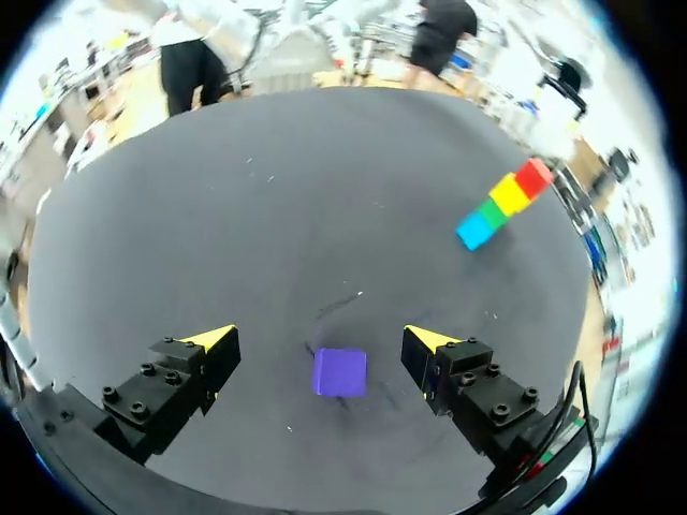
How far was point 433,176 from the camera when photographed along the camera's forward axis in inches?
10.13

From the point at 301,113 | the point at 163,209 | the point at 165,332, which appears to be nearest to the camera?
the point at 165,332

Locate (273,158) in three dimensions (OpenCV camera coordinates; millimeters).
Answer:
(-62, -101, 228)

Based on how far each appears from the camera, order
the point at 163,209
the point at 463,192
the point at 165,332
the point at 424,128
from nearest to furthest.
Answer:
1. the point at 165,332
2. the point at 163,209
3. the point at 463,192
4. the point at 424,128

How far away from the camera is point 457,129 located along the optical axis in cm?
34.6

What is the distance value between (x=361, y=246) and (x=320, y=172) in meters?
0.092

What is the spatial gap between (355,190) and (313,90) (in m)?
0.243

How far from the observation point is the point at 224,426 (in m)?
0.113

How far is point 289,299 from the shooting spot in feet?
0.541

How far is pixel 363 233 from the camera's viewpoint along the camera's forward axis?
0.201m

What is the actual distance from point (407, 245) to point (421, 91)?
0.449 meters

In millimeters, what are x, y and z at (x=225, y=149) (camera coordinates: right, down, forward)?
(-122, -118, 226)

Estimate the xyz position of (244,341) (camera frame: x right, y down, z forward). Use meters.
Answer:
(-0.062, 0.065, 0.145)

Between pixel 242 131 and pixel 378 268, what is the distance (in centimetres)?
23.4

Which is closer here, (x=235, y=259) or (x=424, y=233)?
(x=235, y=259)

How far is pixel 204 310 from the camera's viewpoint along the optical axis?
149 mm

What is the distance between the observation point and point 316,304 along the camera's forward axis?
0.546 feet

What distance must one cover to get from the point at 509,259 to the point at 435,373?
0.242m

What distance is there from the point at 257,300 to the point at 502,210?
244 mm

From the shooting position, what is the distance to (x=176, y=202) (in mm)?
186

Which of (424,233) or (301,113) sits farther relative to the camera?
(301,113)

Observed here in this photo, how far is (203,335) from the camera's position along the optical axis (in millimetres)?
84

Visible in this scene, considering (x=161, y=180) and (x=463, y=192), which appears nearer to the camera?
(x=161, y=180)
